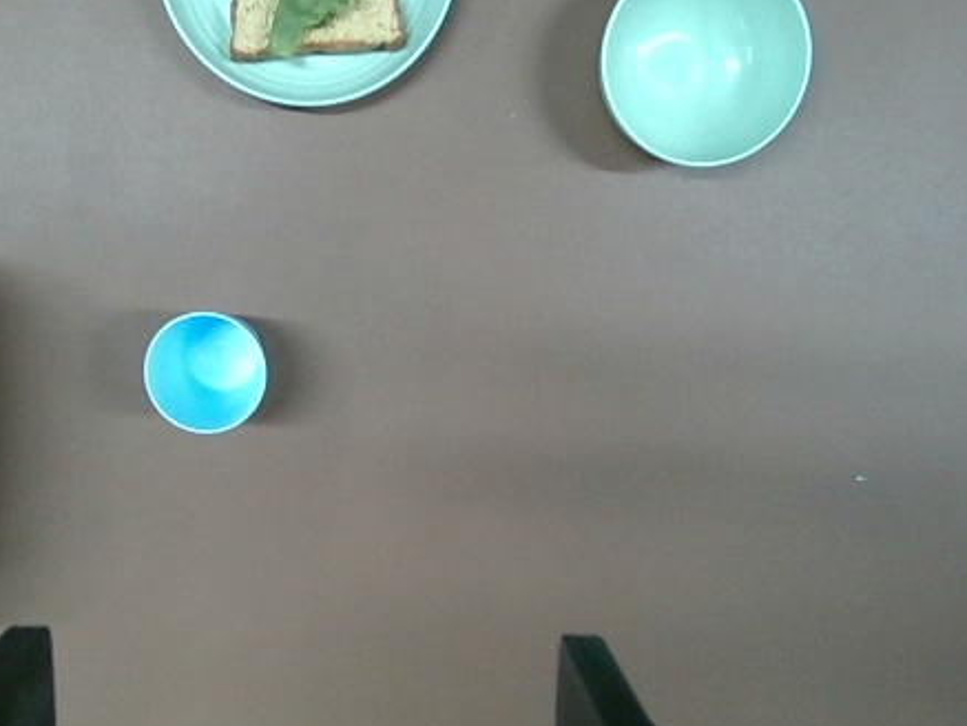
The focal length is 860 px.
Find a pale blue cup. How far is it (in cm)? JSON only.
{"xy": [204, 368], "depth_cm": 61.3}
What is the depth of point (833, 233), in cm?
61.2
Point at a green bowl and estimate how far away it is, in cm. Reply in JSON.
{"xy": [704, 49], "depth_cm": 57.6}
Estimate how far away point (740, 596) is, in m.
0.655
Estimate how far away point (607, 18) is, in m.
0.587
